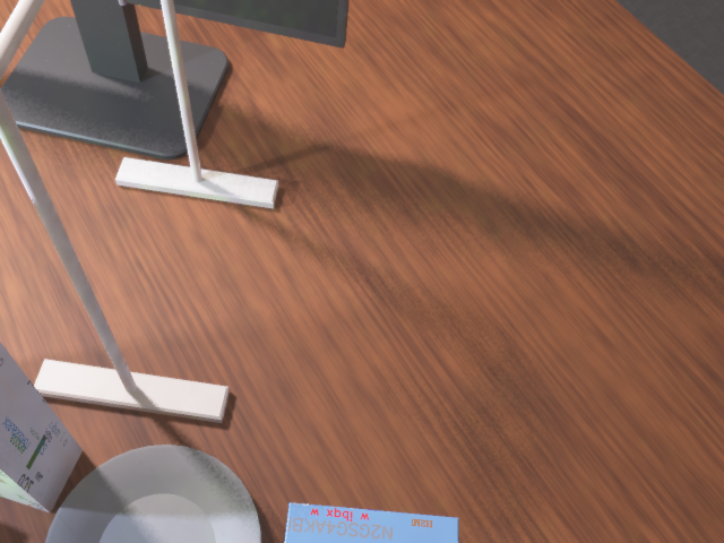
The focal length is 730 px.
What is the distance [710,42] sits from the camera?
1880 mm

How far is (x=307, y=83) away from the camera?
0.837 meters

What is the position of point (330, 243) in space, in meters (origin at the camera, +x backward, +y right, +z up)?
(-0.723, -0.031, 0.027)

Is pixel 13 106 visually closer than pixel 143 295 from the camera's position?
No

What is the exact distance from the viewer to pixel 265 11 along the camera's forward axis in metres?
0.673

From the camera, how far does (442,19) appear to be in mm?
915

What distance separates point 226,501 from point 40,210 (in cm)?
28.6

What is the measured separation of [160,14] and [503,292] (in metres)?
0.531

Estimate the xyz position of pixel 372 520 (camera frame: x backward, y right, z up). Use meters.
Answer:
(-0.408, 0.006, -0.140)

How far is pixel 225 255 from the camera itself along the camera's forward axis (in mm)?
706

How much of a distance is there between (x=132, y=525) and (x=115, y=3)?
0.488 meters

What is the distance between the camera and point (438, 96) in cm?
84.3

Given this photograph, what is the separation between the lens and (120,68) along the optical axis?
0.790m

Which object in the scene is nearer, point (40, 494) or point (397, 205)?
point (40, 494)

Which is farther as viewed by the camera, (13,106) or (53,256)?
(13,106)

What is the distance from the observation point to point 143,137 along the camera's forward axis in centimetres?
76.2

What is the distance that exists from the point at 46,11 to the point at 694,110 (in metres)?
0.776

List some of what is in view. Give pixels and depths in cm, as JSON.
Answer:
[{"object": "monitor", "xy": [138, 80], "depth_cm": 80.0}]
